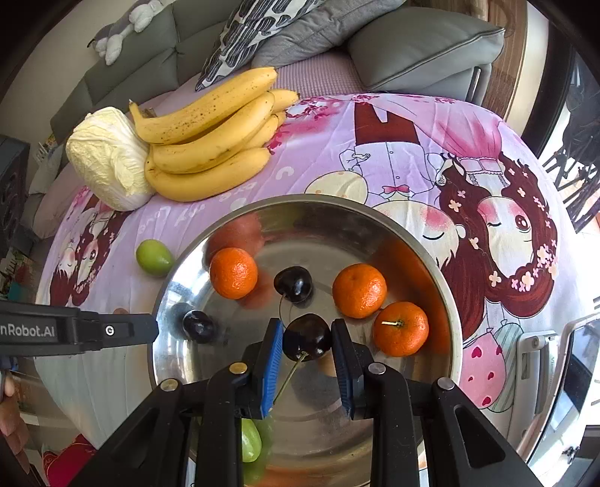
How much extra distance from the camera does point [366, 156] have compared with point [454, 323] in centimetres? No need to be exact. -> 11 cm.
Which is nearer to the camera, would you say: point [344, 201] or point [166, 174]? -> Point [344, 201].
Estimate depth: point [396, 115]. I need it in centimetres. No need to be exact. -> 25 cm.
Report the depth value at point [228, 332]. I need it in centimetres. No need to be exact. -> 18 cm.
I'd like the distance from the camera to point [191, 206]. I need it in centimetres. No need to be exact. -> 25 cm.
